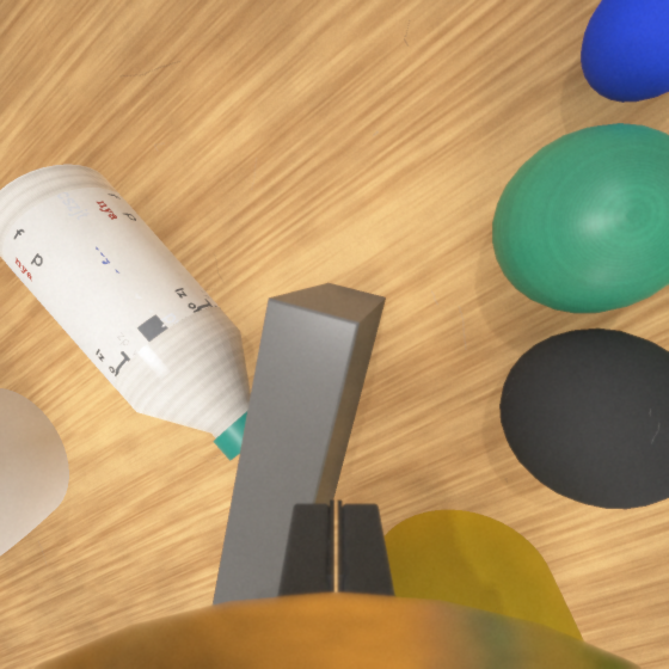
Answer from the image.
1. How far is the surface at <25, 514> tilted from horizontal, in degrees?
85 degrees
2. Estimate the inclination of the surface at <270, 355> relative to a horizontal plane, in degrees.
0 degrees
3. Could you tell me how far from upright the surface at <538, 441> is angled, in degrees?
40 degrees
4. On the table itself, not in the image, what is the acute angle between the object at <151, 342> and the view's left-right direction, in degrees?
47 degrees
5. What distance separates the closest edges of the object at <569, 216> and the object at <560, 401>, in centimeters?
0.7 cm
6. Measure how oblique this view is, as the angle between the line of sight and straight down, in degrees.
18 degrees
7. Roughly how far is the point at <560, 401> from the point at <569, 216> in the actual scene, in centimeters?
6.2 cm
